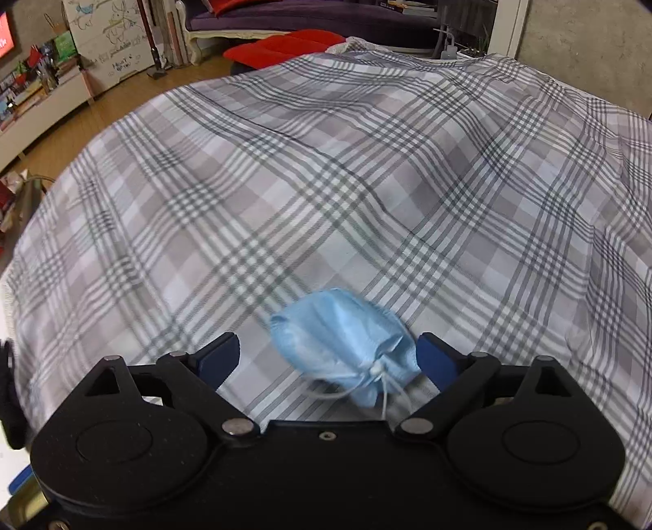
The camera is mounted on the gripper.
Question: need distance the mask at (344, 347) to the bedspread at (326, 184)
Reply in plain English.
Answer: I'd say 0.14m.

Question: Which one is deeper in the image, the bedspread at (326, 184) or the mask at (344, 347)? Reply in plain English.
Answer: The bedspread, it's more distant.

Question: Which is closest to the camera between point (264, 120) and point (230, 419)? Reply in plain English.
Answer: Point (230, 419) sits closer.

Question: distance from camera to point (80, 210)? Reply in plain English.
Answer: Point (80, 210) sits about 0.28m away.

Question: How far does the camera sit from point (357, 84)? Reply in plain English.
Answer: The depth is 0.34m.

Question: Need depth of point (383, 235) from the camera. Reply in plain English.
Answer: Around 0.24m.

